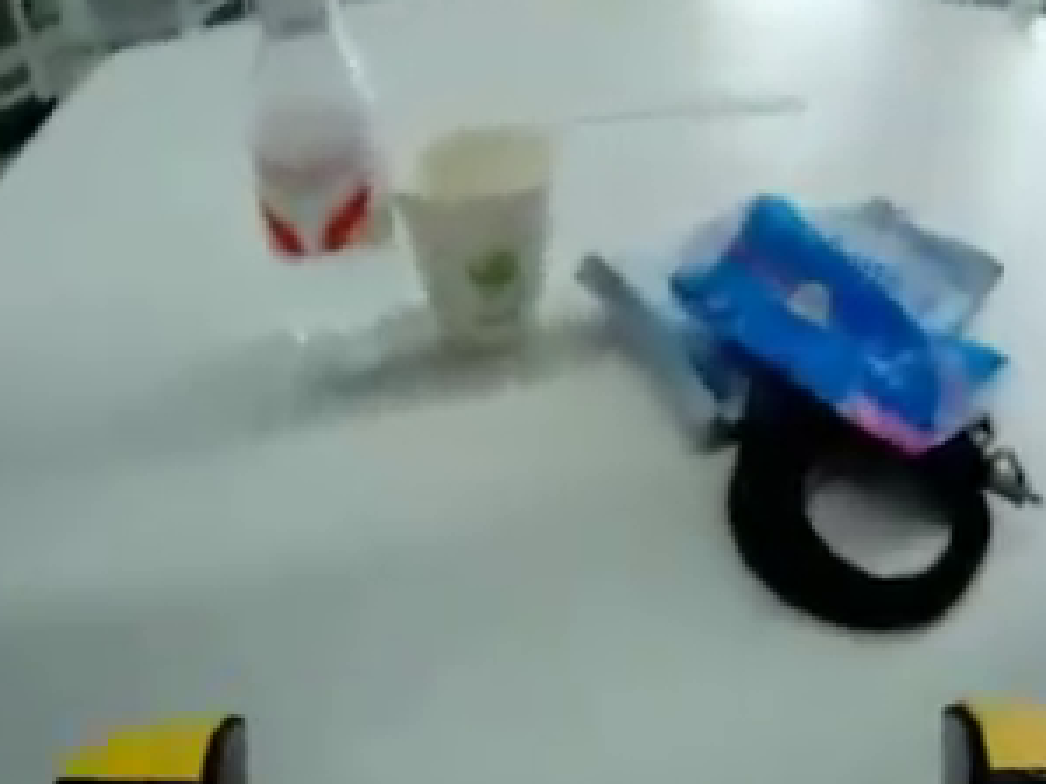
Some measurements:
* **required jaw opening for the paper cup seen at [474, 208]:** 6 cm
